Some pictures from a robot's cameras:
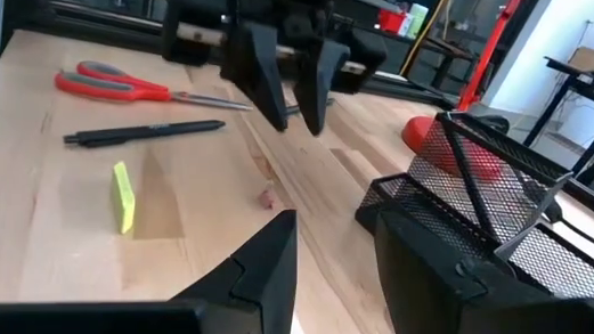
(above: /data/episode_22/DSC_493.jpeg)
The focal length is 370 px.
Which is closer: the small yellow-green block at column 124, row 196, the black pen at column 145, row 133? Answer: the small yellow-green block
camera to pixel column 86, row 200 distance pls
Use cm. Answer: around 23.8 centimeters
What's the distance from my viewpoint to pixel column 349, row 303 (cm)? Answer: around 23.5 centimeters
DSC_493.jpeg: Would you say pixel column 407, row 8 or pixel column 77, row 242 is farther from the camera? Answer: pixel column 407, row 8
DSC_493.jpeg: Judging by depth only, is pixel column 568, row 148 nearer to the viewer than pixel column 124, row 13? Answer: no
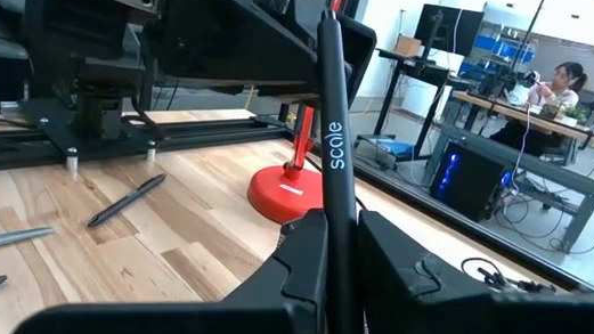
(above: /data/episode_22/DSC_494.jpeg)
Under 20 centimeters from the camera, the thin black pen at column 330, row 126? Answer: yes
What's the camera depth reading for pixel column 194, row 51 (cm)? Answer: around 18.3 centimeters
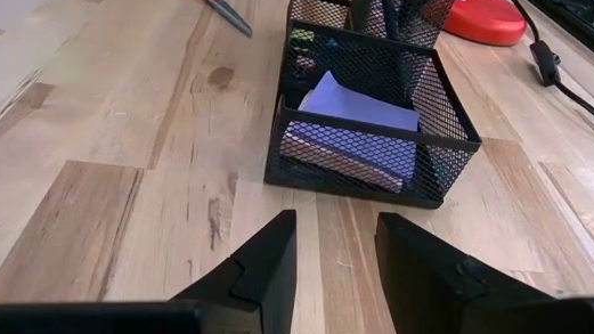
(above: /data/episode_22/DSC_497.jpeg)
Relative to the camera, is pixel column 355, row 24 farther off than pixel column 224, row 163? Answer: yes
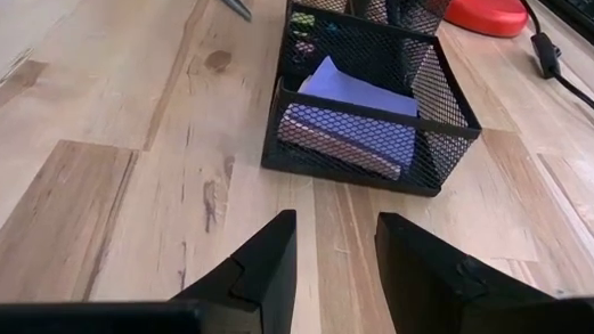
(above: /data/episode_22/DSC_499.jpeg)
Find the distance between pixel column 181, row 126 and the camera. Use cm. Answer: around 21.5 centimeters
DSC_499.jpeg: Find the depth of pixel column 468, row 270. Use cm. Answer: around 6.7 centimeters
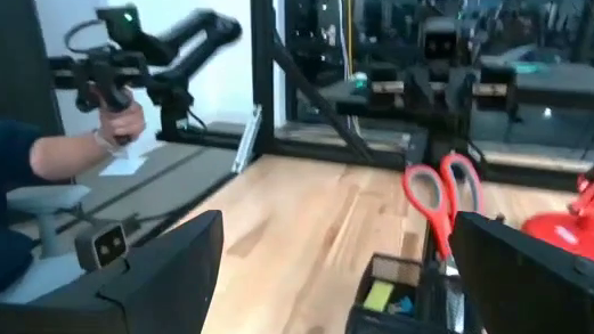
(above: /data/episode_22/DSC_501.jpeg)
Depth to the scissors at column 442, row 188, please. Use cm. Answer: around 35.5 centimeters
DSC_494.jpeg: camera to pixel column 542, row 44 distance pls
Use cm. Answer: around 386.4 centimeters
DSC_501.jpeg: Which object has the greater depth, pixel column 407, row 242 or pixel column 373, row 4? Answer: pixel column 373, row 4
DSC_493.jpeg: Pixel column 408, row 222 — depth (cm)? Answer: around 9.4 centimeters
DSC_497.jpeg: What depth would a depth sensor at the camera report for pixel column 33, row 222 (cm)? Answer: around 16.6 centimeters
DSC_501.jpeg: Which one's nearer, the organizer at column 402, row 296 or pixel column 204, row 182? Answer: the organizer at column 402, row 296
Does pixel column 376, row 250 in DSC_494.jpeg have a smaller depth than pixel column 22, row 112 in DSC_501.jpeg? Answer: yes
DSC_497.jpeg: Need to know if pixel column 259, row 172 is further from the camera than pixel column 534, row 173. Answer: no
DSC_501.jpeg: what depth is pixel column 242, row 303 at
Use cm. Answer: around 38.9 centimeters
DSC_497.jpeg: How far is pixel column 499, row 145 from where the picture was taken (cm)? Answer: around 28.2 centimeters
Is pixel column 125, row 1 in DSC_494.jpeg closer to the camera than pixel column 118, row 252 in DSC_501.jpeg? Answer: yes
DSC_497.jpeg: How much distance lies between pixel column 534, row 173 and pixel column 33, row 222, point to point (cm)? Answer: around 30.6 centimeters
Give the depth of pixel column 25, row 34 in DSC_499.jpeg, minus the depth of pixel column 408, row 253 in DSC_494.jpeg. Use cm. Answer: 17.0 centimeters
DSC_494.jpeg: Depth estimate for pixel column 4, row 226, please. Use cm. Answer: around 35.3 centimeters
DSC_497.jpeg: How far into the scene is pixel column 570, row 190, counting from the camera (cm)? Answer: around 25.7 centimeters
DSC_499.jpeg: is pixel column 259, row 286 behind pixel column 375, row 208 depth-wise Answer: no
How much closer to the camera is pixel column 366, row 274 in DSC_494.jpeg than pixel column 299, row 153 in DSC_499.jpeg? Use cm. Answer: 12.2 centimeters
